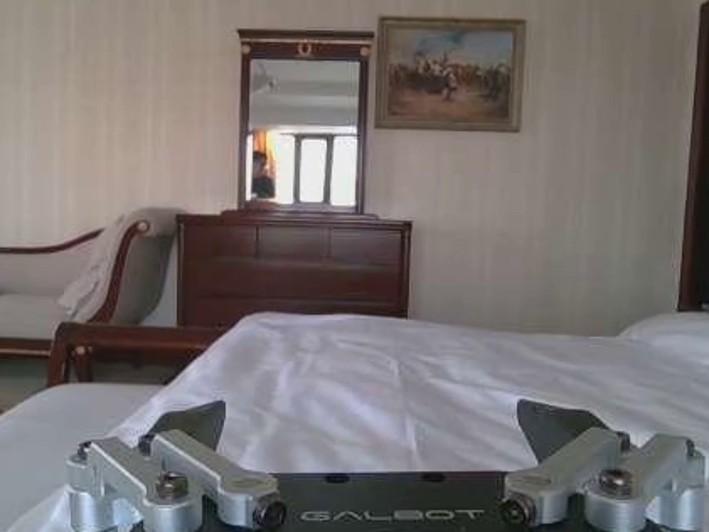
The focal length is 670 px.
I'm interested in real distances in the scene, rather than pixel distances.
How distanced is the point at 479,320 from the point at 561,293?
1.597 ft

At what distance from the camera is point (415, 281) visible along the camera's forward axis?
375.8cm

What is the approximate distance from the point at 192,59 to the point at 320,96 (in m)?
0.75

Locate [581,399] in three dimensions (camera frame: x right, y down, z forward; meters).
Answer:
(0.366, 0.217, 1.080)

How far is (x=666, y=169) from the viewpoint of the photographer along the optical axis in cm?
371.5

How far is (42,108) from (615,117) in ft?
10.48

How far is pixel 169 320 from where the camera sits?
3.60 metres

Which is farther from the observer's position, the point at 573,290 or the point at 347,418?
the point at 573,290

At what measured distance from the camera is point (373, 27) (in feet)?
11.97

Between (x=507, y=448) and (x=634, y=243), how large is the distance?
320.1 cm

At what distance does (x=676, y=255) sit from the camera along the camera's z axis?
375.1 cm

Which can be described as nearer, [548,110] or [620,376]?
[620,376]

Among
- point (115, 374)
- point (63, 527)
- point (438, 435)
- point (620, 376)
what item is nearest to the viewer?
point (63, 527)

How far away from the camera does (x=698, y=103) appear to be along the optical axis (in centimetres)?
359.9

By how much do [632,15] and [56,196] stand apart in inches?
132.07

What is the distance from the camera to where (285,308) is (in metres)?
3.28

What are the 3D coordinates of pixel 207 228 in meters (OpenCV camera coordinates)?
(-0.726, -0.186, 3.257)

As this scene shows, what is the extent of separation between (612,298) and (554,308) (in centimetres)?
32.5

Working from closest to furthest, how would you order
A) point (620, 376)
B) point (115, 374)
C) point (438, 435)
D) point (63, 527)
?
point (63, 527), point (438, 435), point (620, 376), point (115, 374)

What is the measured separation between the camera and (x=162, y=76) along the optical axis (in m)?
3.66

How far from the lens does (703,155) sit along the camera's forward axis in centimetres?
355.5

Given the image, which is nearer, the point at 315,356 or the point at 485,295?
the point at 315,356

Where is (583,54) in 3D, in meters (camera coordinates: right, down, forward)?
(1.254, -1.161, 3.666)
